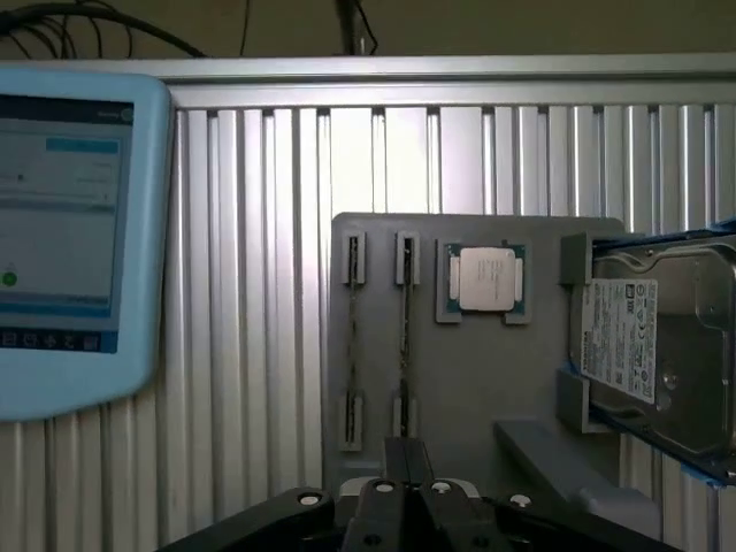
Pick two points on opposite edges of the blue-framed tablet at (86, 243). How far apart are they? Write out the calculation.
Actual size ~ 21.7 cm
Endpoints: (86, 73), (86, 405)
Size in the image = 405 - 73 = 332 px
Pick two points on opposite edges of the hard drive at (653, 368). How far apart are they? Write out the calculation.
Actual size ~ 10.4 cm
Endpoints: (653, 238), (653, 444)
Size in the image = 444 - 238 = 206 px
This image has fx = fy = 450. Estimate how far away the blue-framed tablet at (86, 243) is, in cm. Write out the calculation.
Depth = focal length * actual size / size in the image = 450 * 21.7 / 332 = 29.4 cm
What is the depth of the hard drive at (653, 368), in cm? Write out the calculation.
Depth = focal length * actual size / size in the image = 450 * 10.4 / 206 = 22.7 cm
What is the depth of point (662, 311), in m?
0.215
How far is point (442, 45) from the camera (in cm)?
113.9
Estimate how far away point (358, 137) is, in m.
0.328
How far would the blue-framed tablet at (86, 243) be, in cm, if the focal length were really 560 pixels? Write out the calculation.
Depth = focal length * actual size / size in the image = 560 * 21.7 / 332 = 36.6 cm
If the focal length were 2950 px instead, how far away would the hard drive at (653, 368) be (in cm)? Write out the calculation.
Depth = focal length * actual size / size in the image = 2950 * 10.4 / 206 = 148.9 cm
